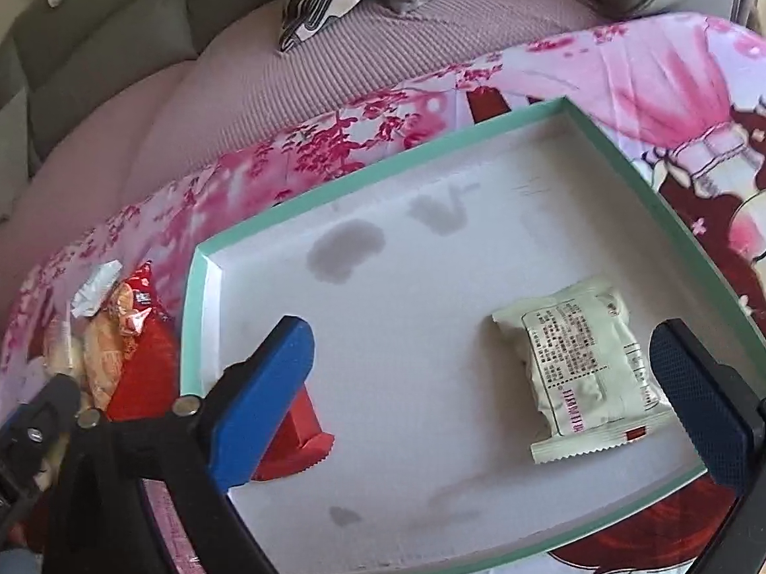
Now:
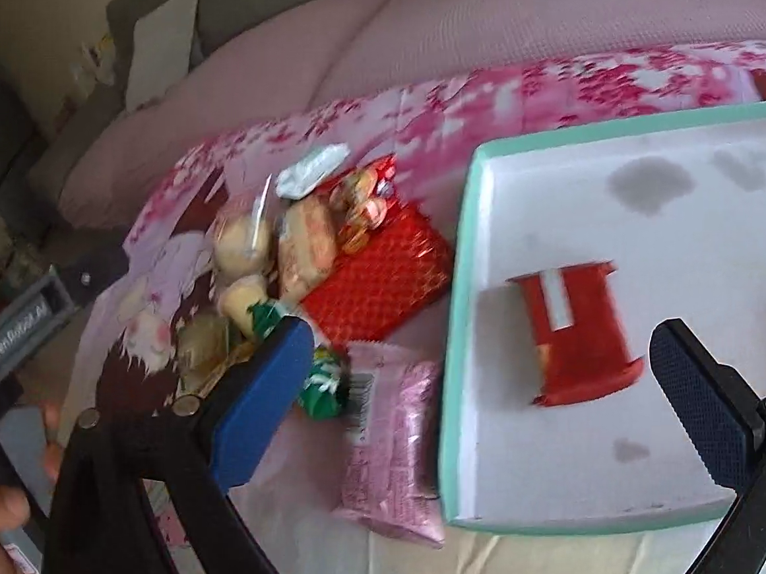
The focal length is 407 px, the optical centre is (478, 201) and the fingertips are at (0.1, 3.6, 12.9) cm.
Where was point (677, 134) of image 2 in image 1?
[374, 189]
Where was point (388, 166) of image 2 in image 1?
[143, 275]
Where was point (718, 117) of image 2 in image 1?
[420, 157]
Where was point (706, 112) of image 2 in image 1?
[408, 155]
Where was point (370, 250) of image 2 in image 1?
[137, 356]
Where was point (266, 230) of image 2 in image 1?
[78, 348]
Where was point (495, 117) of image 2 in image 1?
[228, 205]
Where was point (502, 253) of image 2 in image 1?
[226, 342]
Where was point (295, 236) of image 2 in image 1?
[92, 352]
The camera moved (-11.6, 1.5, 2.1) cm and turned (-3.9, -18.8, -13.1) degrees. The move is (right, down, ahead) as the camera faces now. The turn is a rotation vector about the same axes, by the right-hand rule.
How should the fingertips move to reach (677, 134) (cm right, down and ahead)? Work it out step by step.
Match in image 1: (374, 189)
Lens distortion: too large to triangulate
Depth by eye: about 25.1 cm
Right of the camera: about 13.6 cm
Down from the camera: about -4.6 cm
From the fingertips = (right, down, depth) - fingertips = (13.6, -4.6, 25.1) - (0.1, 3.6, 12.9) = (13.5, -8.2, 12.2) cm
Would the fingertips close on that exact spot? no
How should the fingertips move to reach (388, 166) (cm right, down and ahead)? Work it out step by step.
Match in image 1: (143, 275)
Lens distortion: too large to triangulate
Depth by eye: about 29.5 cm
Right of the camera: about -6.7 cm
Down from the camera: about -2.6 cm
From the fingertips = (right, down, depth) - fingertips = (-6.7, -2.6, 29.5) - (0.1, 3.6, 12.9) = (-6.8, -6.2, 16.6) cm
Would the fingertips close on that exact spot? no
